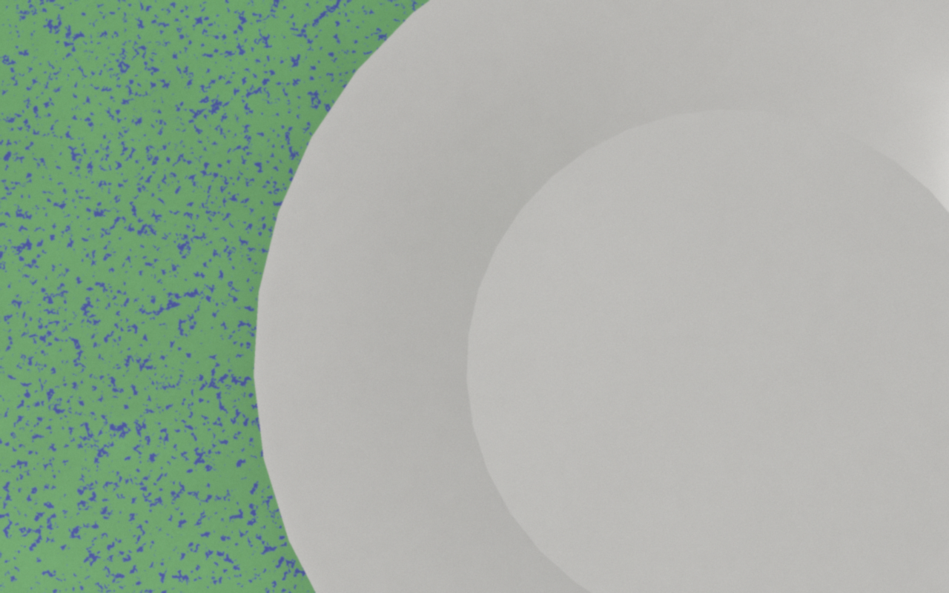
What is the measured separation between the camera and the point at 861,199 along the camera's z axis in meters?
0.530

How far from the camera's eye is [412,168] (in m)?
0.522

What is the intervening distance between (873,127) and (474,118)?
0.255ft

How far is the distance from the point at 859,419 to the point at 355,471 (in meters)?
0.096

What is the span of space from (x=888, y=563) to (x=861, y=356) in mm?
40

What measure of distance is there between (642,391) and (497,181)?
4.9cm

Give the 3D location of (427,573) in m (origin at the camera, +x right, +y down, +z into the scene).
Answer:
(-0.009, 0.051, 0.503)

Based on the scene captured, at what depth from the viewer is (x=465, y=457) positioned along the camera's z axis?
51.5cm

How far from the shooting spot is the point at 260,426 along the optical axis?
50.5cm

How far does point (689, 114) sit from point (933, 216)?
0.168 feet

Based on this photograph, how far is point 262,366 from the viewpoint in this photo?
508 millimetres

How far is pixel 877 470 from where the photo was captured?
0.516 metres

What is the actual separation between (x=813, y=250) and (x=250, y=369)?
0.111 metres

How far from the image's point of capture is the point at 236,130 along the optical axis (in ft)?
1.761

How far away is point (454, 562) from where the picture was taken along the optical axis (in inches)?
19.88

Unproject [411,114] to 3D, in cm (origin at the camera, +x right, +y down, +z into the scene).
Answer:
(-1.2, -3.5, 52.3)

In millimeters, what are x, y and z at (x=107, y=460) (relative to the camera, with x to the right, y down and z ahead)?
(-70, 31, 520)

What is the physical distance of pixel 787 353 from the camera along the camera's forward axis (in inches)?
20.54
